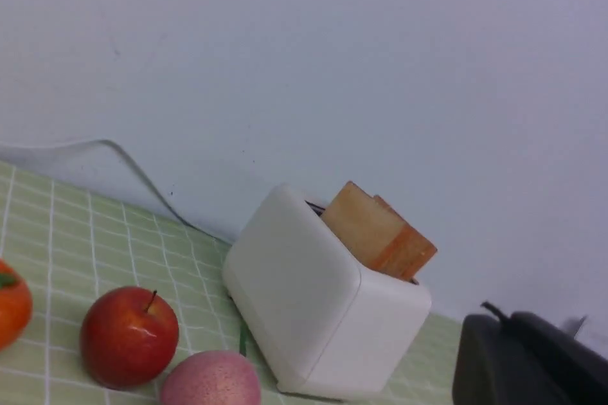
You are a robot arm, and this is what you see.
**Question:** Looking at the picture, what's the actual width of the bread machine? Round it. Reply in plain English.
**Answer:** To fit around the bread machine, the fingers should spread 15cm.

**Question:** Determine the length of the bread machine. Round it. Reply in plain English.
**Answer:** The span of the bread machine along its longest direction is 24cm.

